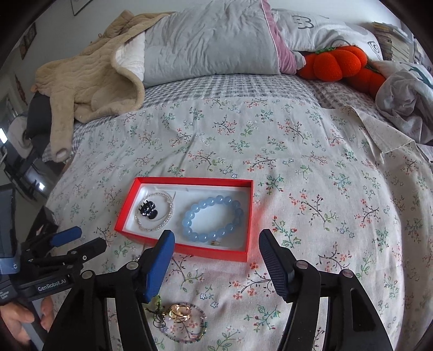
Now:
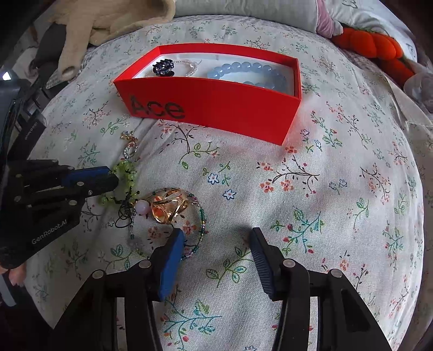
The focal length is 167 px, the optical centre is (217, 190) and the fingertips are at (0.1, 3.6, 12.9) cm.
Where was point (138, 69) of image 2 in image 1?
[128, 209]
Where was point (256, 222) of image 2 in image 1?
[233, 318]
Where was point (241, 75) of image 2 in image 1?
[208, 210]
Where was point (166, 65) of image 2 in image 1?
[149, 208]
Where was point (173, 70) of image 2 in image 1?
[155, 208]
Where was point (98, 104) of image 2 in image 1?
[103, 223]
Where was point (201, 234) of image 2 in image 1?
[201, 328]
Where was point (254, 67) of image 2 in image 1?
[217, 200]
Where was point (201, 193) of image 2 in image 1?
[197, 305]
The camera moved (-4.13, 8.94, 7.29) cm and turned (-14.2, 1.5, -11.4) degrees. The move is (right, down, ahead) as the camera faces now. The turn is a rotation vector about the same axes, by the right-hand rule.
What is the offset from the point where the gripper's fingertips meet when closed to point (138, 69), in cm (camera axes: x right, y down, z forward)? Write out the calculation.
Match in image 1: (128, 209)
Lens distortion: too large to triangulate
Estimated depth ~ 14.3 cm
Right of the camera ~ -9.3 cm
Down from the camera ~ -14.3 cm
Offset = (right, down, depth) - fingertips = (-9.3, -14.3, 14.3) - (0.1, 3.6, 12.9) = (-9.4, -17.9, 1.4) cm
Between the fingers? no
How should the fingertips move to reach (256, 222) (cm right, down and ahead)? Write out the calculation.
Match in image 1: (233, 318)
Lens distortion: too large to triangulate
Estimated depth ~ 11.9 cm
Right of the camera ~ 2.9 cm
Down from the camera ~ 2.4 cm
Offset = (right, down, depth) - fingertips = (2.9, 2.4, 11.9) - (0.1, 3.6, 12.9) = (2.8, -1.2, -1.0) cm
Between the fingers? maybe
